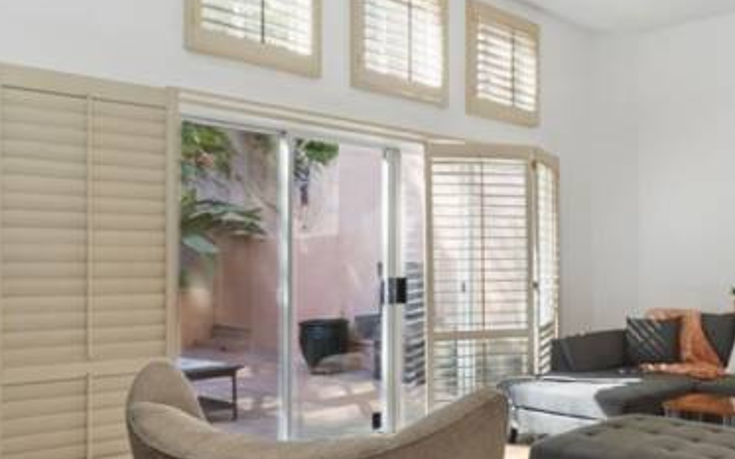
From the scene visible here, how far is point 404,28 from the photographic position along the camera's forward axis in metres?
5.21

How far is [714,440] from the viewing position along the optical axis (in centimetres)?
295

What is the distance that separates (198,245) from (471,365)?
1.93 m

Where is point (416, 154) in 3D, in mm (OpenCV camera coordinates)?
(365, -512, 5397)

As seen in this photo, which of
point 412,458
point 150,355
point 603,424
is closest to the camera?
point 412,458

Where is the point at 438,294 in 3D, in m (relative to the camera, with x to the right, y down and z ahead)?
(0.49, 0.44, 5.16)

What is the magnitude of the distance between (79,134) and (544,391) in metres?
2.99

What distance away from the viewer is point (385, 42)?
5094 mm

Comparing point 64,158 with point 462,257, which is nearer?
point 64,158

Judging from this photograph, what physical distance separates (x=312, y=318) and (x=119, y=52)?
1860mm

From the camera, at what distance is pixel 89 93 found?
3899 millimetres

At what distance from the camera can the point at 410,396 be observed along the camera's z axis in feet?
17.4

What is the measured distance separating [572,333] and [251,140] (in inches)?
123

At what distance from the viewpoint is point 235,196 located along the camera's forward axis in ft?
15.7

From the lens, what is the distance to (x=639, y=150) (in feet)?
21.2

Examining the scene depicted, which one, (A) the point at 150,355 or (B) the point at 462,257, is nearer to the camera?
(A) the point at 150,355

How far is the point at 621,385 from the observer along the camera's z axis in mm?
4537

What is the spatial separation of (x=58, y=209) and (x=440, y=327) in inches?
94.0

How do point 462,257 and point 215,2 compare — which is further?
point 462,257

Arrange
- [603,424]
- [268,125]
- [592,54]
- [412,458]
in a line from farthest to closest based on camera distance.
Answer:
1. [592,54]
2. [268,125]
3. [603,424]
4. [412,458]

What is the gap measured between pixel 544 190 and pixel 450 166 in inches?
33.7

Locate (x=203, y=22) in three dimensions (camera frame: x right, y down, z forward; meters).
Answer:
(-0.80, -1.05, 4.31)

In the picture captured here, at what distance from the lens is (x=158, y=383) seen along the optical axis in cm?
182
